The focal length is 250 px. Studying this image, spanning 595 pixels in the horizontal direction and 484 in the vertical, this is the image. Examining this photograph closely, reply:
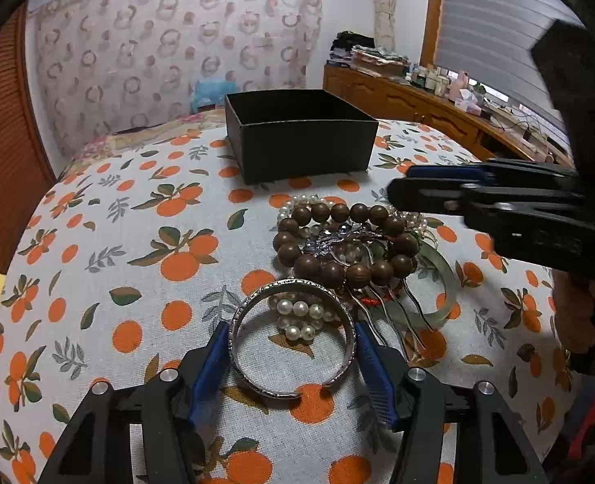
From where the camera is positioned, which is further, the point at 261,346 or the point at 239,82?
the point at 239,82

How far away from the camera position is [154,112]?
5.135ft

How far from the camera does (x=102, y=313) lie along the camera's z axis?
120mm

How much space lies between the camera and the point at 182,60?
1.398 metres

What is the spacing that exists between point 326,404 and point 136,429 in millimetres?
97

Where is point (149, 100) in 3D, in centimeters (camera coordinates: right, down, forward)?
(-113.6, -113.4, 148.3)

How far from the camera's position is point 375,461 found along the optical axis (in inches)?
3.06

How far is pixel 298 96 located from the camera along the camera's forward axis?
284mm

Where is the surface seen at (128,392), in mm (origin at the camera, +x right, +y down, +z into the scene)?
(-60, 52, 61)

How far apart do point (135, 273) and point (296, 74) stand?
2245 mm

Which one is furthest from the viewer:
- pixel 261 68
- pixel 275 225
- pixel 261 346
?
pixel 261 68

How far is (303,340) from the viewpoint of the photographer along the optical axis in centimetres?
12.4

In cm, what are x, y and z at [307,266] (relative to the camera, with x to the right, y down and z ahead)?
(0.5, 1.3, 13.0)

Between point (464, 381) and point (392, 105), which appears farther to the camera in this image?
point (392, 105)

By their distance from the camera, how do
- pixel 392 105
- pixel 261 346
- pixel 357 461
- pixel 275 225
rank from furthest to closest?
pixel 392 105
pixel 275 225
pixel 261 346
pixel 357 461

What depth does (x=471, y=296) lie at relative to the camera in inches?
5.90

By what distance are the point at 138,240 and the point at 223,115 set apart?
126.0cm

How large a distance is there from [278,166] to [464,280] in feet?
0.592

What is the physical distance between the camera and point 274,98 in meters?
0.276

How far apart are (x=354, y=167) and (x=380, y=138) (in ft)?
0.417

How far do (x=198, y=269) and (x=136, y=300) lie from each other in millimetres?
47

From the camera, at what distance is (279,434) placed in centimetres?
8.8

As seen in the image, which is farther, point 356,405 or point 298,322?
point 298,322
